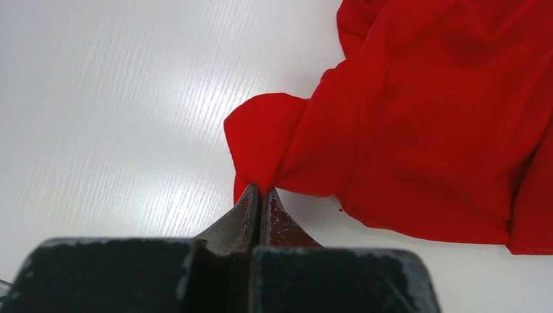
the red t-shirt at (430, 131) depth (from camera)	233 mm.
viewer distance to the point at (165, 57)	253 mm.
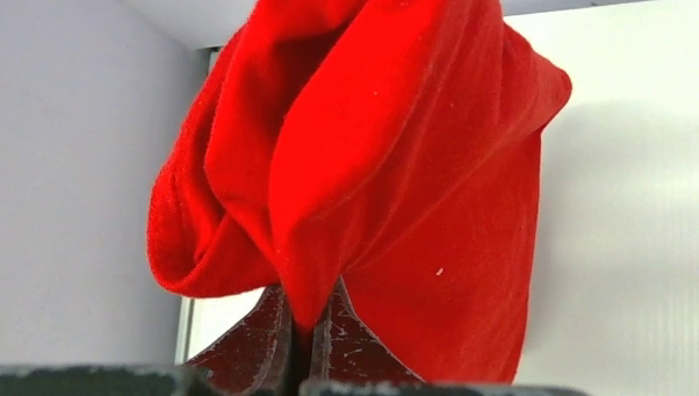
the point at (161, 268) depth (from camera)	120 mm.
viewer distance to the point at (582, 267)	350 mm.
